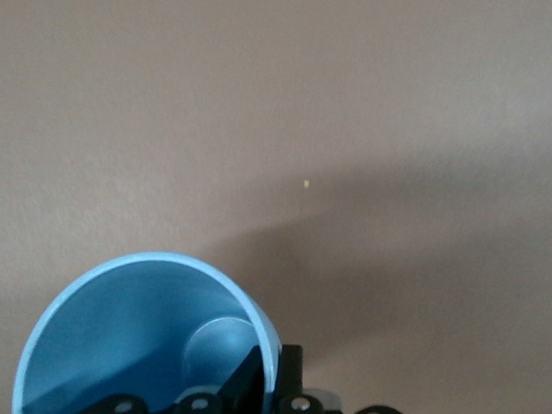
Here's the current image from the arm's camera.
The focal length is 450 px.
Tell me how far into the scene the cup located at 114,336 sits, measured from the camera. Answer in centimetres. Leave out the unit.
17.0

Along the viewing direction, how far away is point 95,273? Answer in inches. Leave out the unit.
5.8

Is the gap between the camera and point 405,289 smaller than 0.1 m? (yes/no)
No

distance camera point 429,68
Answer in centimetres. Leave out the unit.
27.2

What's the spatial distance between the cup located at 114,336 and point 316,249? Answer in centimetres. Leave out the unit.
13.4

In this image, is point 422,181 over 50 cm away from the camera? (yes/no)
No

